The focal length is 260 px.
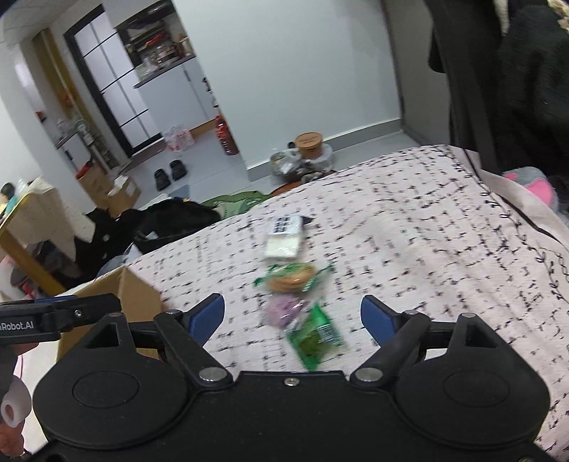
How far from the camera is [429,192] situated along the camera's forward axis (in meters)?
0.341

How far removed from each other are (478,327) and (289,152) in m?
1.268

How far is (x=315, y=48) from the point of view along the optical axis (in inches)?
40.78

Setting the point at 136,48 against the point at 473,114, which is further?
the point at 136,48

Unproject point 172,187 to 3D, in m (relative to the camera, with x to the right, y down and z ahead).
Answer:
(-0.837, -0.329, 1.716)

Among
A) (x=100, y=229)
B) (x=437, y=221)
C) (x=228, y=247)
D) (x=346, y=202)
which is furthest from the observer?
(x=100, y=229)

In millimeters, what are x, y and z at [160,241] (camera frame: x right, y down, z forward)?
(-527, 29, 976)

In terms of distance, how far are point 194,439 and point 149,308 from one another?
336 mm

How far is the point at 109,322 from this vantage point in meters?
0.072

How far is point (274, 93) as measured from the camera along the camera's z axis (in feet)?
3.868

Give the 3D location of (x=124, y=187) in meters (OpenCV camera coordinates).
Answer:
(-1.232, -0.345, 1.662)

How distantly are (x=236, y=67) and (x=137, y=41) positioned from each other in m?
1.979

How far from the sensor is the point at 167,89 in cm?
196.8

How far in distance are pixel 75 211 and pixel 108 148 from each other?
2332 mm

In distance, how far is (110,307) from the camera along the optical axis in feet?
0.504

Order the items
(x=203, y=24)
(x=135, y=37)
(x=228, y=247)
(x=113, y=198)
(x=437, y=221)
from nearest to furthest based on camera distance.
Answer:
(x=437, y=221) → (x=228, y=247) → (x=203, y=24) → (x=113, y=198) → (x=135, y=37)

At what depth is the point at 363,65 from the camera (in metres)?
1.114

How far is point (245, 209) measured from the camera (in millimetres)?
1276

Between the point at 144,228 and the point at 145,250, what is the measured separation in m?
0.093

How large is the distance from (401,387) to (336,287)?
0.258 metres

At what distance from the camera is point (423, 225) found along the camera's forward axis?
304 mm

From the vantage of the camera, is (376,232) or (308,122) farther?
(308,122)

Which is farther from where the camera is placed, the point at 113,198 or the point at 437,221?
the point at 113,198
